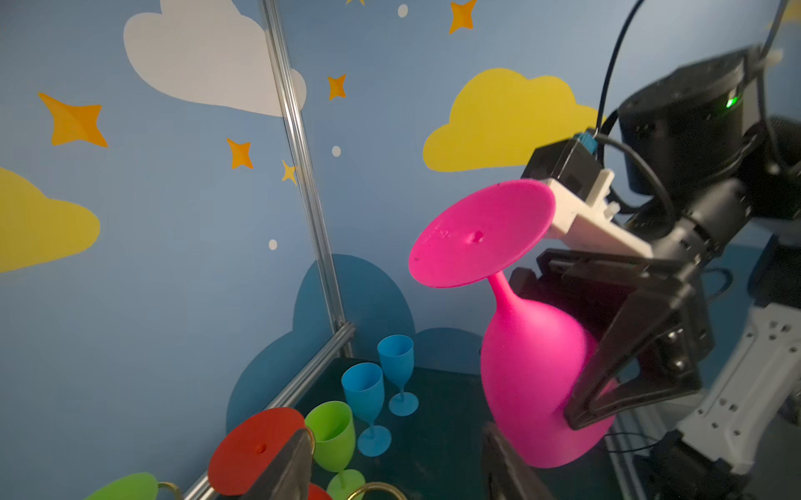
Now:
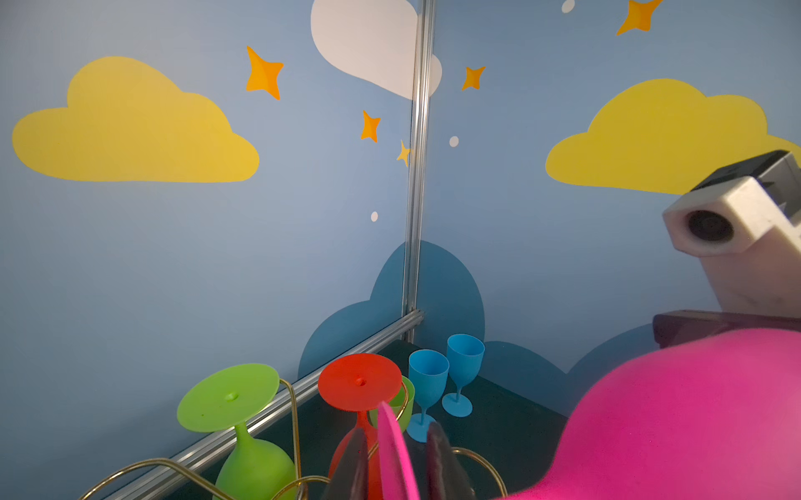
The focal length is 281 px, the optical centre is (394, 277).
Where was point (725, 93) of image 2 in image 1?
[538, 76]
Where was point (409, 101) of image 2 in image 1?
[280, 119]
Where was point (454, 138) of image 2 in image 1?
[336, 147]
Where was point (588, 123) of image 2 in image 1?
[448, 115]
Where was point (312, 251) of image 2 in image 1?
[205, 303]
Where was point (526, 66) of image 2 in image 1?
[383, 70]
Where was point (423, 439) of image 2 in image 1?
[377, 451]
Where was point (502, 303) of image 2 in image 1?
[421, 292]
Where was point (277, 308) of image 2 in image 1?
[176, 380]
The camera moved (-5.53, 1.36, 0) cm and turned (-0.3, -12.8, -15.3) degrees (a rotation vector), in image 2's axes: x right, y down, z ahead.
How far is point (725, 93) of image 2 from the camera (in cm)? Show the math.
Same point in image 1: (538, 76)
Lens distortion: small, but non-square pixels can throw off triangulation
Depth ≈ 45.1 cm
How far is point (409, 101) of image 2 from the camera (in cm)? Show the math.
Same point in image 1: (280, 119)
Lens distortion: small, but non-square pixels can throw off triangulation
Depth ≈ 72.6 cm
